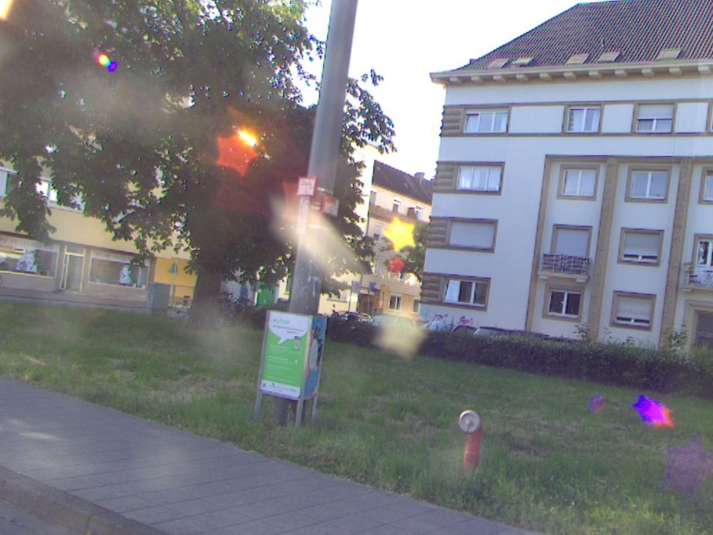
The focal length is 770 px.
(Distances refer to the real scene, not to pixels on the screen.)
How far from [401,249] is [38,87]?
51.3 meters

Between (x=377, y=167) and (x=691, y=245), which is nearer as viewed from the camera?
(x=691, y=245)

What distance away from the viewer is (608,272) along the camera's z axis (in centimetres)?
3840

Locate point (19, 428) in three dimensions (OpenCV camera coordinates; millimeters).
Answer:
(-2953, 1404, 7430)

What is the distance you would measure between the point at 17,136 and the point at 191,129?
167 inches

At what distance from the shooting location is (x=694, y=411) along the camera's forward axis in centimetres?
1576

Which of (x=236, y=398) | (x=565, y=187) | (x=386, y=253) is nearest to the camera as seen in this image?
(x=236, y=398)

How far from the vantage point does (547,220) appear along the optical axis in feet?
134

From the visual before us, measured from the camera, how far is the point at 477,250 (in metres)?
42.8

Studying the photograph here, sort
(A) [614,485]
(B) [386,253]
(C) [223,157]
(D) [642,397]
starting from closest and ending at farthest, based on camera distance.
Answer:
(A) [614,485], (D) [642,397], (C) [223,157], (B) [386,253]

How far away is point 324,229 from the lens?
8684 mm

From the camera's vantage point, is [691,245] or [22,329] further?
[691,245]

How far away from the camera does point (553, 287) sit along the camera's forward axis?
4021cm

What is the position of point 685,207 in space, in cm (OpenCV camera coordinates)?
(1596, -290, 3592)

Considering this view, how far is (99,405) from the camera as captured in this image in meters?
8.98

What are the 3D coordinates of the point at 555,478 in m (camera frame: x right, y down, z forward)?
(1.85, 1.88, 6.91)

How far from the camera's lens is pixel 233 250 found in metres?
23.4

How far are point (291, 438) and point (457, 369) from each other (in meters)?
13.7

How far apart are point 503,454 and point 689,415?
366 inches

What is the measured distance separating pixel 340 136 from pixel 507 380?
11468 millimetres

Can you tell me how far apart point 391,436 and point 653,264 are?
105 ft

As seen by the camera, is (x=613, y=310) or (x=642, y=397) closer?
(x=642, y=397)

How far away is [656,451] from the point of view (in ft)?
30.8
